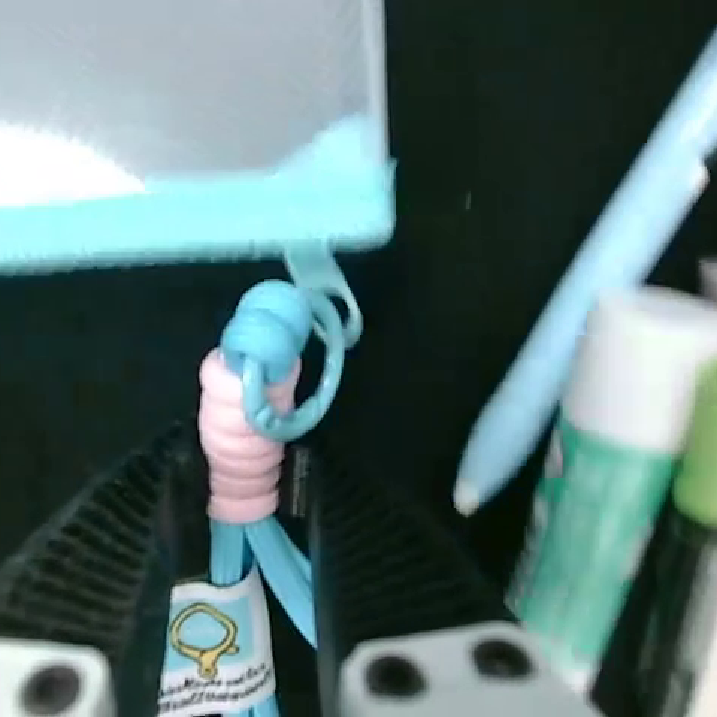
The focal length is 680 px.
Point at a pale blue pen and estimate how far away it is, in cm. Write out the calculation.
Location: (617, 254)
Endpoints: (584, 239), (644, 276)
Size in pixels = sqrt((644 - 584)^2 + (276 - 239)^2) = 70 px
True size: about 1.2 cm
Distance = focal length * true size / size in pixels = 680 * 1.2 / 70 = 11.7 cm
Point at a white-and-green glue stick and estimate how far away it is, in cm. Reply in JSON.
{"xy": [625, 450], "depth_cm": 11.2}
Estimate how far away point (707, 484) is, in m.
0.110
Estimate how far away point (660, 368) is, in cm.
10.8
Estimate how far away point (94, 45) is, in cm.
11.8
